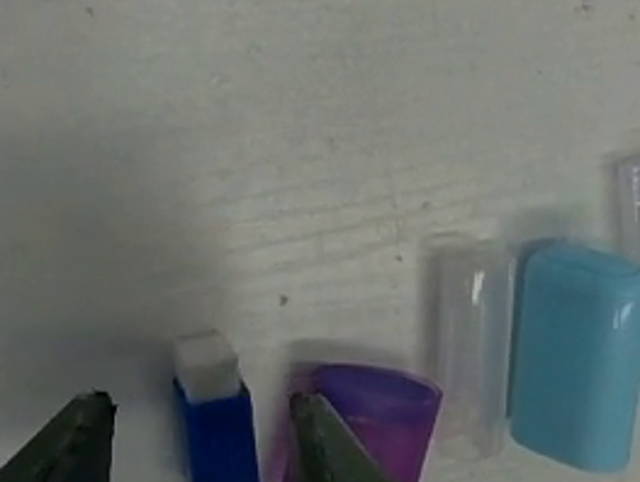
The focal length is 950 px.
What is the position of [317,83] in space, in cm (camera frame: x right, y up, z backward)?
(-0.1, 2.7, -16.2)

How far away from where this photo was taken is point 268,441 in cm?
17.9

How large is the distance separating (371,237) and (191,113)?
0.041 metres

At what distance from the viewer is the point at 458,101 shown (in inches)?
6.73

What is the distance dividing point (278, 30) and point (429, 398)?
7.1 centimetres

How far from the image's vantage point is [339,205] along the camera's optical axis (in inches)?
6.69

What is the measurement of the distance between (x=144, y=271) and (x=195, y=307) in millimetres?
12

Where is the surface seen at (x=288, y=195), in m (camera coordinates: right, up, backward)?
(-0.006, 0.008, -0.166)

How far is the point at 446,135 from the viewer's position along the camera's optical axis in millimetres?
172

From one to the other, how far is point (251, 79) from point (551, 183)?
6.2 centimetres

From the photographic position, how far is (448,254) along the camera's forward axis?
0.589 feet

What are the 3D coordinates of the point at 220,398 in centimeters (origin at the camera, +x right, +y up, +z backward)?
(-1.7, -2.7, -16.2)

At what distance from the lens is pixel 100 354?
0.164 meters

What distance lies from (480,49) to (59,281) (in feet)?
0.274

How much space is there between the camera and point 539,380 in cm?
18.3

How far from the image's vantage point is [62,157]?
15.2 centimetres

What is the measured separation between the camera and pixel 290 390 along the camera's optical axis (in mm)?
178

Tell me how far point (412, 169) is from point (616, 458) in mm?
67

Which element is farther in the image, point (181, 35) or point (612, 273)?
point (612, 273)
